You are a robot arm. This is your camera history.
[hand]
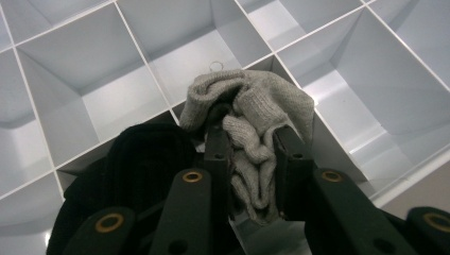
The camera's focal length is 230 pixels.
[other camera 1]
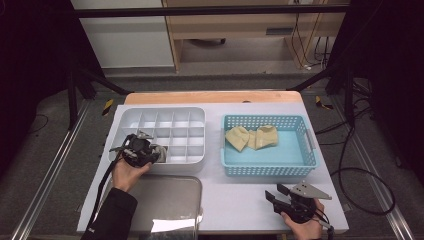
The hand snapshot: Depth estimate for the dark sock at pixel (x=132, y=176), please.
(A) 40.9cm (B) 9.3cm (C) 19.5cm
(B) 9.3cm
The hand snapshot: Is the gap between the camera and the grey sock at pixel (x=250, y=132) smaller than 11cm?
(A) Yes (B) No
(A) Yes
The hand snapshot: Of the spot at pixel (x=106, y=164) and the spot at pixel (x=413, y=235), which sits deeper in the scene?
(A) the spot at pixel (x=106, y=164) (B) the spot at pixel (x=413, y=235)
(A) the spot at pixel (x=106, y=164)
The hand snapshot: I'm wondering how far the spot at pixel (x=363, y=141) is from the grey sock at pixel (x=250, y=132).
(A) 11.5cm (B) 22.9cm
(A) 11.5cm
